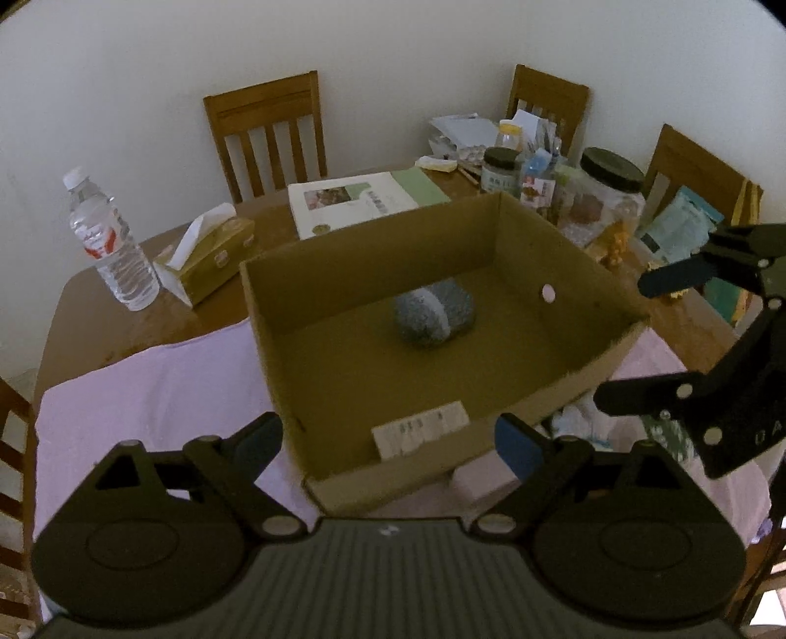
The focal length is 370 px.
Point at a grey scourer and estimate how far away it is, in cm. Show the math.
Location: (435, 311)
Endpoints: (398, 326), (473, 301)
Apparent size = sqrt((473 - 398)^2 + (326 - 301)^2) = 79 px
Physical size ≈ 7.9 cm
Depth = focal length * physical size / apparent size = 370 * 7.9 / 79 = 37.0 cm
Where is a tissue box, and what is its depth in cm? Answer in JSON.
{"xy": [216, 258], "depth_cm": 41.2}
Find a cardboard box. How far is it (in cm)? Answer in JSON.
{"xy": [342, 373], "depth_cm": 34.4}
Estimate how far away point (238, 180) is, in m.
1.149
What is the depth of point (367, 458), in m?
0.288
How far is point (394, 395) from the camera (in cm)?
32.7
